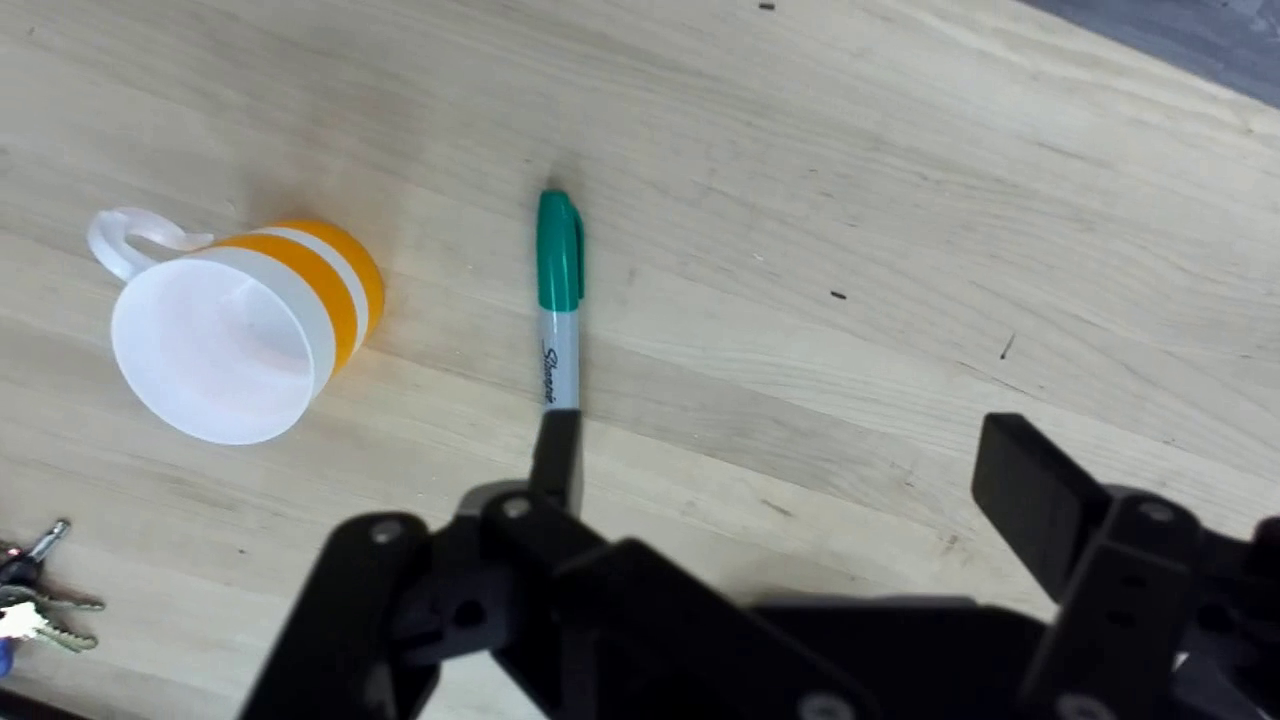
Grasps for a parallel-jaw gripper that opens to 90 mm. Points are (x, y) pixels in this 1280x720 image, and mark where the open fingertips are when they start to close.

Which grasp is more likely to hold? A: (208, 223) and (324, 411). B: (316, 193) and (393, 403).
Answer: A

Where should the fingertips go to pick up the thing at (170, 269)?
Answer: [[171, 233], [331, 413]]

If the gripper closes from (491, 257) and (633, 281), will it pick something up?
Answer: Yes

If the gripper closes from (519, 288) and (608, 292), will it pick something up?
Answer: Yes

